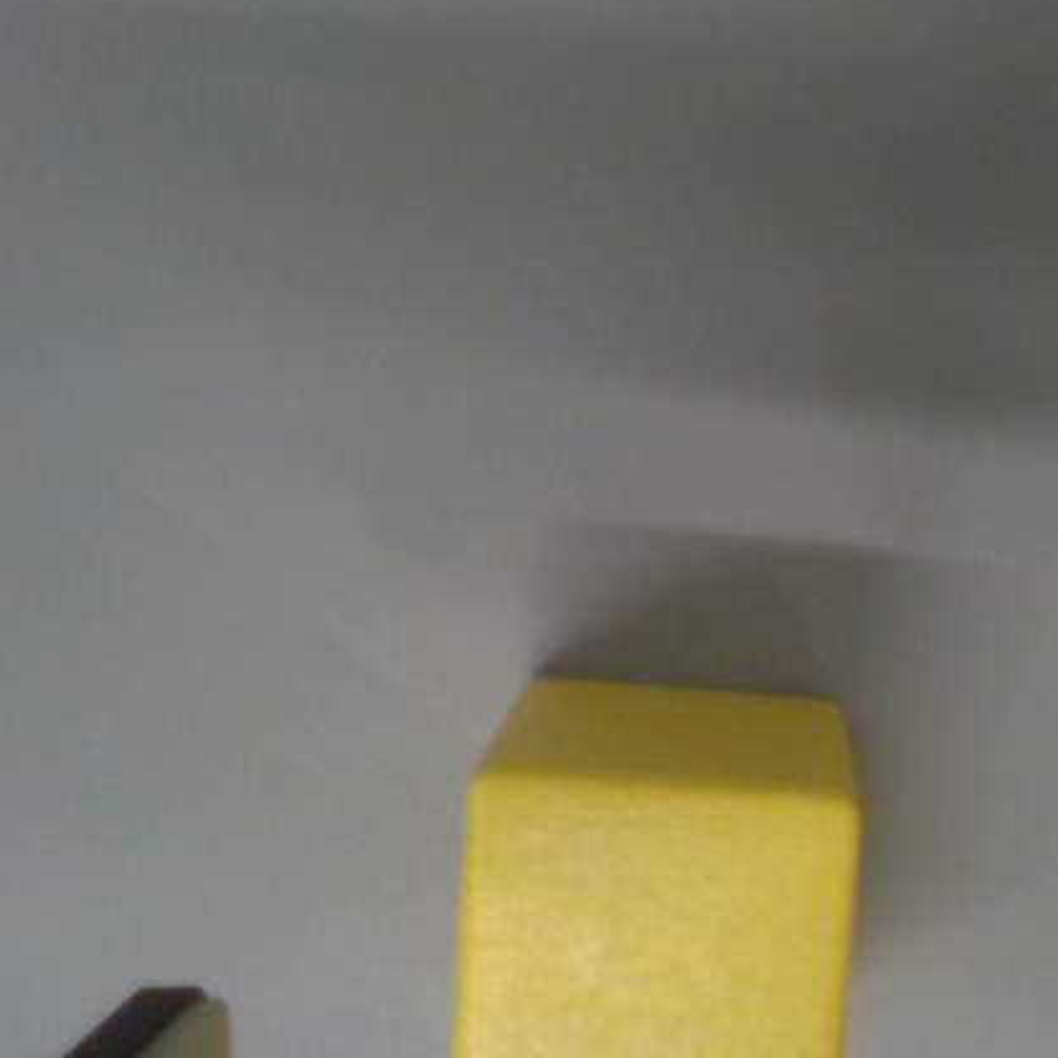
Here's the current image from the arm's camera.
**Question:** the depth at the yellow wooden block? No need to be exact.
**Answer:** ~7 inches

